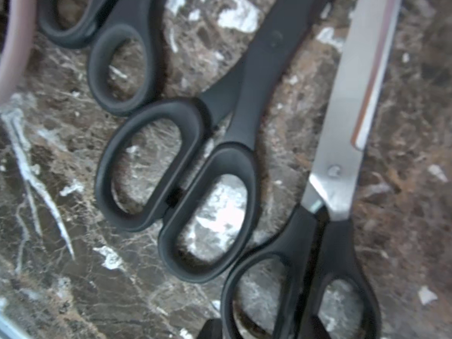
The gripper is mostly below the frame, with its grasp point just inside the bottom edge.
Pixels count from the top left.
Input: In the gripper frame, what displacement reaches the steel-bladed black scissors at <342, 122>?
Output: 0.030 meters right, then 0.065 meters up, then 0.030 meters forward.
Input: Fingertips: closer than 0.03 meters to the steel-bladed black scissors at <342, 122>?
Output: No.
